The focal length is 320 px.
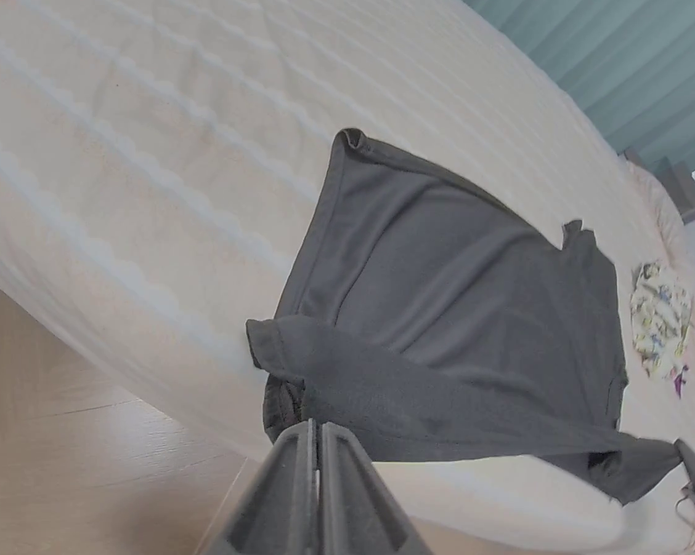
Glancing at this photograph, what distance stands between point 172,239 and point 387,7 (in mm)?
690

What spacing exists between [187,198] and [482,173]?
1.281 feet

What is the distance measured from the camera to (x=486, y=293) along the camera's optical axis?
0.336 metres

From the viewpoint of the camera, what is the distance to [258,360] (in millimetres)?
200

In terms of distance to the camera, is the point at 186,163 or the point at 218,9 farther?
the point at 218,9

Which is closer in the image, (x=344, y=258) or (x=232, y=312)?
(x=232, y=312)

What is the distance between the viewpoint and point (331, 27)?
41.2 centimetres

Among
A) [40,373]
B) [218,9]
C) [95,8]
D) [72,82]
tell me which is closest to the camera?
[72,82]

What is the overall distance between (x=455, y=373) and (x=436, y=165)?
9.36 inches

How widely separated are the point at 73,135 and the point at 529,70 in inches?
49.38

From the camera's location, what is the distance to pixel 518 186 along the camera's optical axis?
475 mm

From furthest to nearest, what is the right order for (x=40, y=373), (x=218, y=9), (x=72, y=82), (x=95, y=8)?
(x=40, y=373), (x=218, y=9), (x=95, y=8), (x=72, y=82)

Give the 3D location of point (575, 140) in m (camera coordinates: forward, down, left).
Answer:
(0.806, -0.399, -0.693)

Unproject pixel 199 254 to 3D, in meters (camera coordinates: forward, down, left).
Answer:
(0.214, -0.016, 0.106)

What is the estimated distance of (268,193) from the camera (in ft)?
0.851

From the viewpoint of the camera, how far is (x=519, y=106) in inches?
25.76

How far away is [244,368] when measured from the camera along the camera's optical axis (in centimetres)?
20.6

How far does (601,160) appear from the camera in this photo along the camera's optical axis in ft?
2.948

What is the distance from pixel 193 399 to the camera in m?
0.218

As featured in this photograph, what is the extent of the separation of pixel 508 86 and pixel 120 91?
823 mm

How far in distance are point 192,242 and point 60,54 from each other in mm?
261

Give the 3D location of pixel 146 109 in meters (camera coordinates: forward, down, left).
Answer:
(0.229, -0.149, 0.175)

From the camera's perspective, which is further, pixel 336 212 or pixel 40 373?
pixel 40 373
